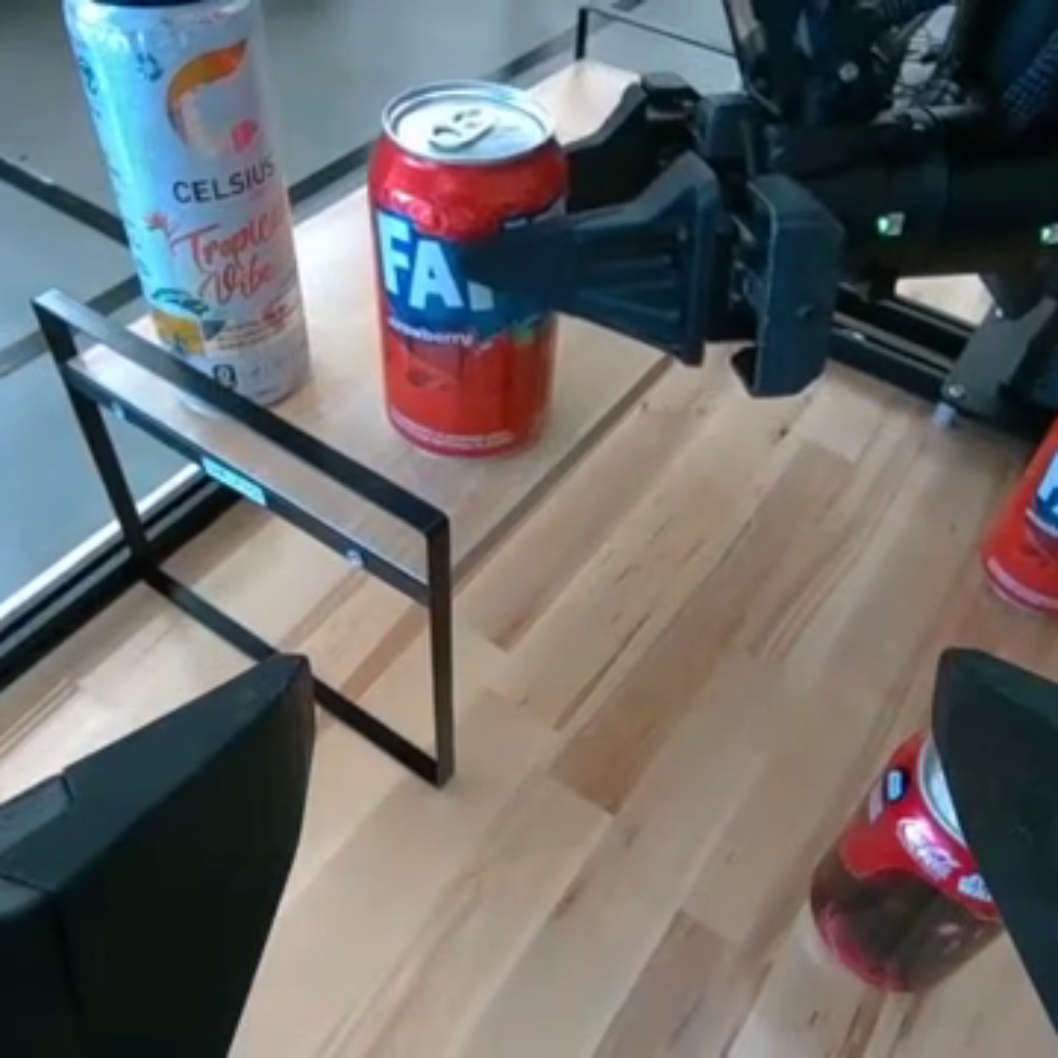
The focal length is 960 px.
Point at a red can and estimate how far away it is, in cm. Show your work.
Location: (445, 351)
Endpoints: (468, 80), (468, 456)
Apparent size = 456 − 80 = 376 px
Physical size ≈ 12.6 cm
Distance = focal length × physical size / apparent size = 960 × 12.6 / 376 = 32.2 cm
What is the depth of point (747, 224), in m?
0.28
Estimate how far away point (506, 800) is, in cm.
43.8
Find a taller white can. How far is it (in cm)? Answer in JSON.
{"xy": [195, 192], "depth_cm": 30.5}
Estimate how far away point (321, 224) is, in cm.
46.9
